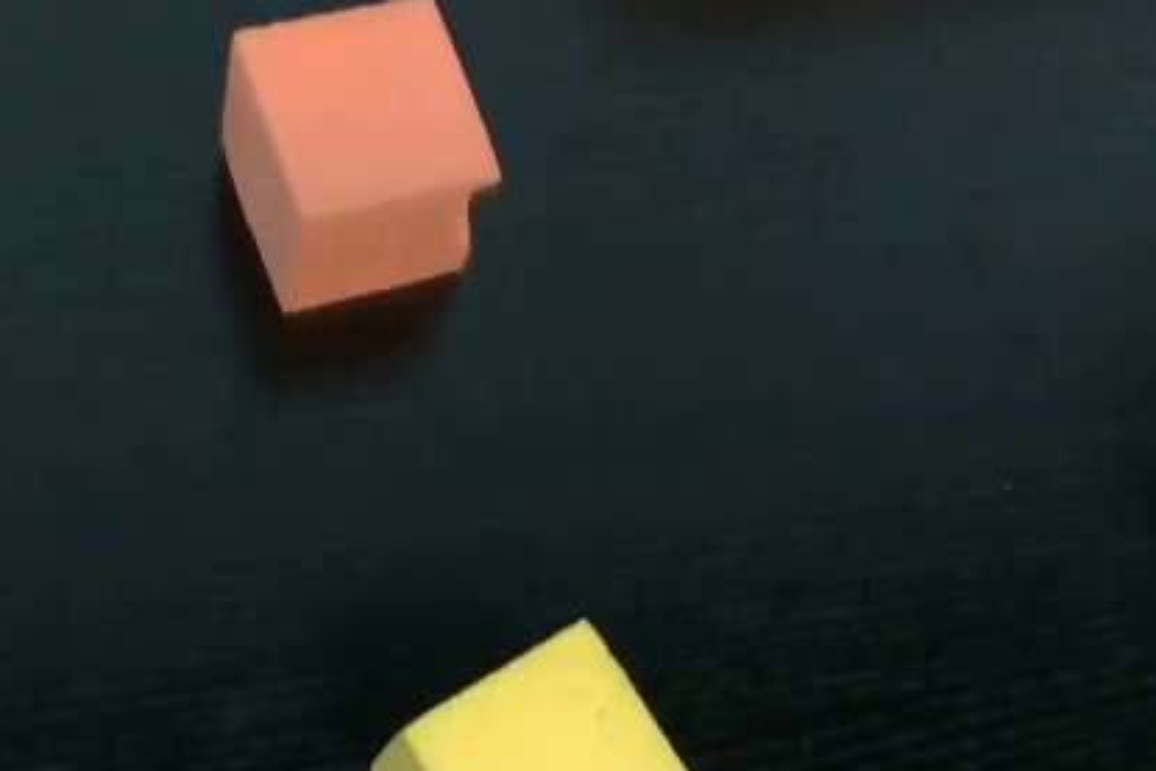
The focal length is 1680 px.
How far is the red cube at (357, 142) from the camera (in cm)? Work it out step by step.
Real span ≈ 5.0 cm
Opposite edges: (326, 14), (392, 287)
Span in pixels = sqrt((392 - 326)^2 + (287 - 14)^2) = 281 px
Depth = focal length * real span / span in pixels = 1680 * 5.0 / 281 = 29.9 cm
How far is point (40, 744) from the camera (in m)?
0.28
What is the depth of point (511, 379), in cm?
32.1
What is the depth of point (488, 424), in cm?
31.7
